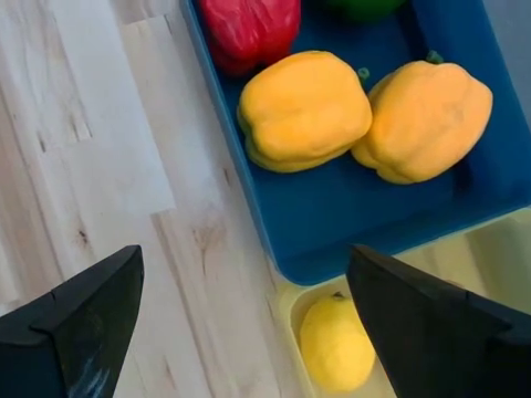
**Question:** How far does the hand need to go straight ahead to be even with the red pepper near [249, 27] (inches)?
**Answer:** 6.0 in

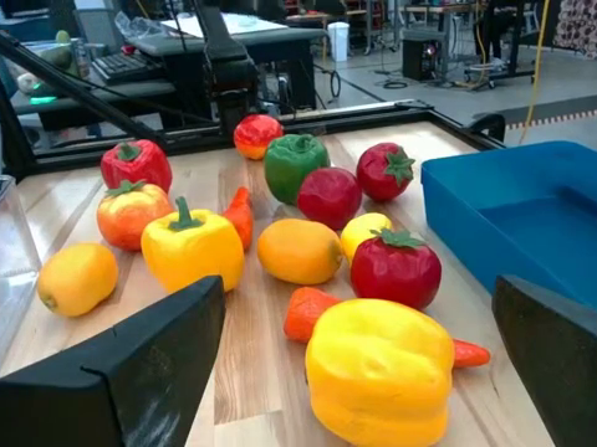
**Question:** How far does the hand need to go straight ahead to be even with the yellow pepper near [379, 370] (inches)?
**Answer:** 2.6 in

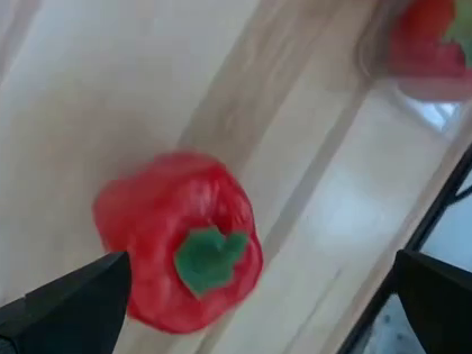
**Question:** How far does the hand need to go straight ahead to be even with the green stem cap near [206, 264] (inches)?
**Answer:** 1.5 in

